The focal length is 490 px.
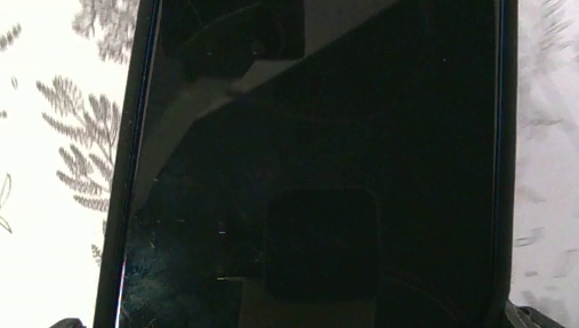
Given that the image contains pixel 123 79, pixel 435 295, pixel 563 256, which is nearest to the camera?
pixel 435 295

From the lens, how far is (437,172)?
0.290 ft

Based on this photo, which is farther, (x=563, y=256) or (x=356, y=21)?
(x=563, y=256)

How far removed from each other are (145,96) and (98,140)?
0.242 ft

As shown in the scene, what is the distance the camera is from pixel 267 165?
8.8 cm

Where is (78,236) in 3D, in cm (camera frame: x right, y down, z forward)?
(-6.5, 2.2, 15.0)

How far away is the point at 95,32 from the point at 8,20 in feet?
0.09

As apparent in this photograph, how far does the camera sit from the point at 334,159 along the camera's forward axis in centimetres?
8.9

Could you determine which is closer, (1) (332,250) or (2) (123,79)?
(1) (332,250)

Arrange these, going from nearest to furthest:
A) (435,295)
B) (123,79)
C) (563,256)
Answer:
1. (435,295)
2. (123,79)
3. (563,256)

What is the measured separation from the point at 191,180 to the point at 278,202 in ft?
0.05

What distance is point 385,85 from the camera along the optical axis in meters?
0.09

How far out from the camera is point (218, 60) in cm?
9.2

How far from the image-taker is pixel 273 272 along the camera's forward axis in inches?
3.37

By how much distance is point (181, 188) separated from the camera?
8.7 cm

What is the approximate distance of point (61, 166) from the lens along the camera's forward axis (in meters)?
0.15

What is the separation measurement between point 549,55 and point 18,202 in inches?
7.83

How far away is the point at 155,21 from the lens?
3.64 inches

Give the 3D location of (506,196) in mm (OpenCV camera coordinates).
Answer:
(39, 6, 89)

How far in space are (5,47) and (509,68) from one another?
0.14m

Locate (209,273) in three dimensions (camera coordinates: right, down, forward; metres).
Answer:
(-0.014, 0.019, 0.085)

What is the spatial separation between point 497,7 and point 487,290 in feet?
0.18

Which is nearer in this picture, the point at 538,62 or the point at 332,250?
the point at 332,250
